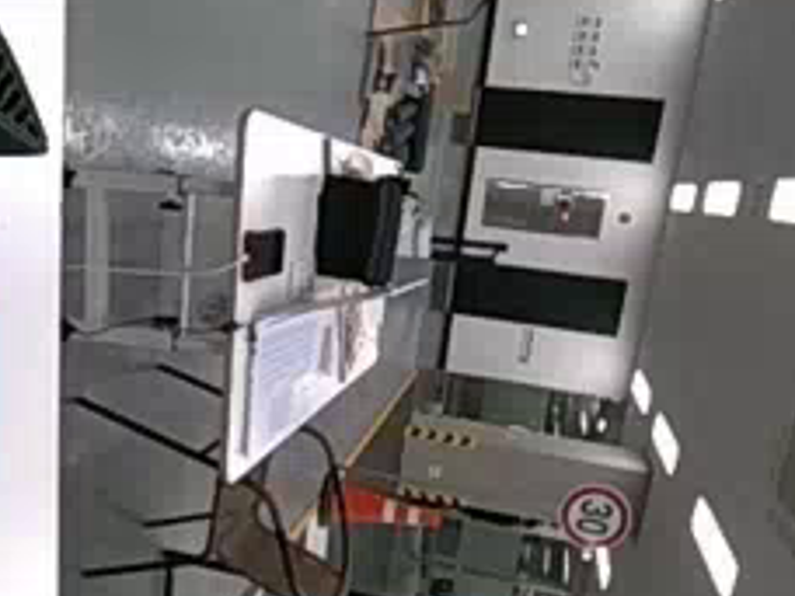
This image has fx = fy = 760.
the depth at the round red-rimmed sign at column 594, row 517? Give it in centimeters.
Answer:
About 493.0 centimeters
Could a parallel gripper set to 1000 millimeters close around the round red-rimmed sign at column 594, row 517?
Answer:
Yes
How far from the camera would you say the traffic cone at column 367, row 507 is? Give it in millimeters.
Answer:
About 4905 millimeters
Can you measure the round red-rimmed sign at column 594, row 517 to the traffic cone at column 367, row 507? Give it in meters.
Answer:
About 1.487 meters
